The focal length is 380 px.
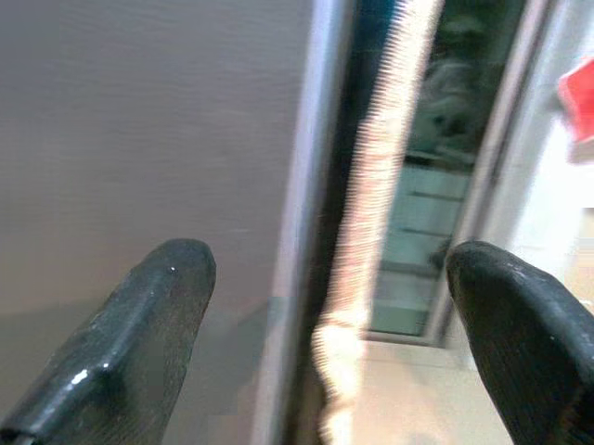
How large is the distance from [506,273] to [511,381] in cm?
2.0

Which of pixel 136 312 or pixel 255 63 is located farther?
pixel 255 63

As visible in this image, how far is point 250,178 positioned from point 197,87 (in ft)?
0.123

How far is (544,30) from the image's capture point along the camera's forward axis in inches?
43.80

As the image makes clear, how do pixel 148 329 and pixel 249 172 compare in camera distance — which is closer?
pixel 148 329

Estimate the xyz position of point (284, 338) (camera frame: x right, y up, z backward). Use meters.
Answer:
(-0.008, -0.053, -0.176)

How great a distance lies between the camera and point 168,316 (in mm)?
70

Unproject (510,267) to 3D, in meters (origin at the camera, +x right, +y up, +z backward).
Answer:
(0.042, -0.009, -0.077)

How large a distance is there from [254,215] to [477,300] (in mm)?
92

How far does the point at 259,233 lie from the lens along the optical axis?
15.5 cm

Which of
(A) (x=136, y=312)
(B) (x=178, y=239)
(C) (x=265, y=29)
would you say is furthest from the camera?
(C) (x=265, y=29)

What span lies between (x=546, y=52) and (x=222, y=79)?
4.343ft

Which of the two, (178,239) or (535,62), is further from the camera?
(535,62)

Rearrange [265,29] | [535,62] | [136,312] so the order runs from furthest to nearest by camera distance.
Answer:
[535,62] > [265,29] > [136,312]

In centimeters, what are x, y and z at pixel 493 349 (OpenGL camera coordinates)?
(3.9, -2.5, -7.6)

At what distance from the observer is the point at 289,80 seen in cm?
13.5

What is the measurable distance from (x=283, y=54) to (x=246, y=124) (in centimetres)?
2.8

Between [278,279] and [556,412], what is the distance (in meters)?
0.116

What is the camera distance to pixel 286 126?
0.141 m

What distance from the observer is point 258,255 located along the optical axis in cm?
15.9

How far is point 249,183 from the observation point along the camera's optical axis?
0.147 meters

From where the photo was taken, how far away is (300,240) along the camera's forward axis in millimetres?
157

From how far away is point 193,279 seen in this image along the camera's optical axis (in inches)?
3.24
